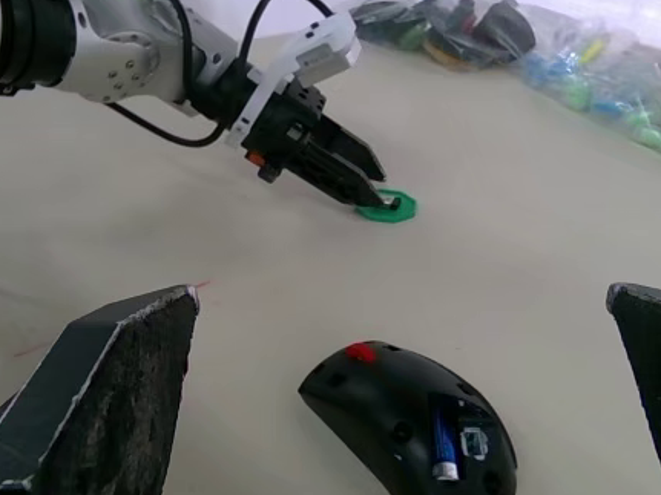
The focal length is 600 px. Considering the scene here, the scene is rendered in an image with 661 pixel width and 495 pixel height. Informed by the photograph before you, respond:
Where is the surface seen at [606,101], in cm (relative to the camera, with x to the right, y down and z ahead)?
(29.9, -15.8, 63.9)

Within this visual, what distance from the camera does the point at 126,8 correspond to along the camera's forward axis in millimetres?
372

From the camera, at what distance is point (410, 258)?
1.337ft

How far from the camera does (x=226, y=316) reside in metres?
0.350

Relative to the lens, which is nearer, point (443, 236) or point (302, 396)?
point (302, 396)

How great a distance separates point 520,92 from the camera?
73.0 centimetres

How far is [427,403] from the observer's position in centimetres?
25.7

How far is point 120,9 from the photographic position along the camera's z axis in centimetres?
36.7

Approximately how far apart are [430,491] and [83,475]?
0.658ft

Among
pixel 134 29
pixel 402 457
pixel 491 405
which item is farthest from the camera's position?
pixel 134 29

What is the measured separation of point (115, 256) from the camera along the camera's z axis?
15.62 inches

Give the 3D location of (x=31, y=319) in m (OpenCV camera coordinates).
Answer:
(-0.173, 0.042, 0.342)

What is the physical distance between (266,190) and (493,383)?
0.819 feet

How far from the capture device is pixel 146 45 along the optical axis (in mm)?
375

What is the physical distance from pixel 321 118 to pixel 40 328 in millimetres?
232

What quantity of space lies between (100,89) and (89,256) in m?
0.108

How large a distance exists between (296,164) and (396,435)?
231 millimetres

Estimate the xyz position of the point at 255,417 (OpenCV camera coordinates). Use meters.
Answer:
(-0.037, 0.083, 0.288)

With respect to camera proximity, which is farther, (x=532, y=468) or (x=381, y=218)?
(x=381, y=218)

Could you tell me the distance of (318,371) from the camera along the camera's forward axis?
0.290 m

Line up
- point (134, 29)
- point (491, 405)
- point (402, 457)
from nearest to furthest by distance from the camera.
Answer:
point (402, 457), point (491, 405), point (134, 29)

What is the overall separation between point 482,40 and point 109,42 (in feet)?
1.859
